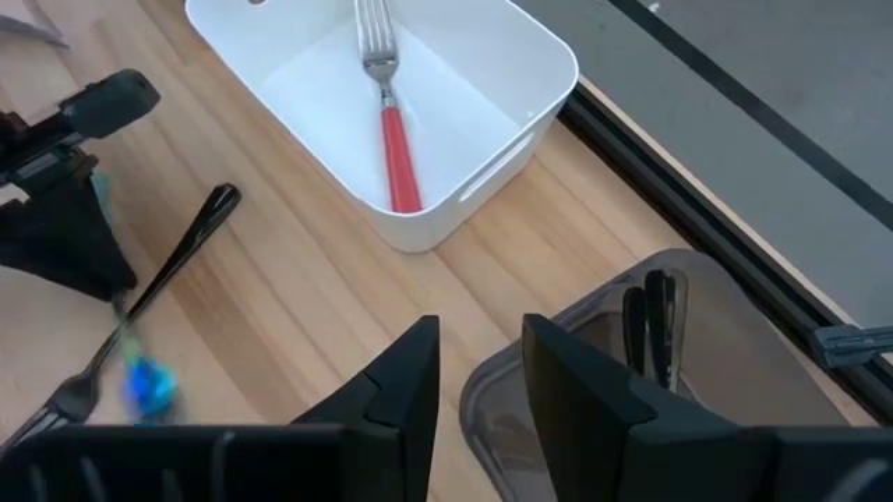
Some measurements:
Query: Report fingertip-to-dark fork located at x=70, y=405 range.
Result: 0.273 m.
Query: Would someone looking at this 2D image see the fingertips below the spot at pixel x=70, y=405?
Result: No.
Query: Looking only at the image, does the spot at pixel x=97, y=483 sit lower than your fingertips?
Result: Yes.
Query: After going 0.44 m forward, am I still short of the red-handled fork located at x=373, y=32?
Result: No.
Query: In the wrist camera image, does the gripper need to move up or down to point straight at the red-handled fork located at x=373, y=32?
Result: Up.
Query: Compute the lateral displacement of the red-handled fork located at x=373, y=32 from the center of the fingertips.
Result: Left: 0.062 m.
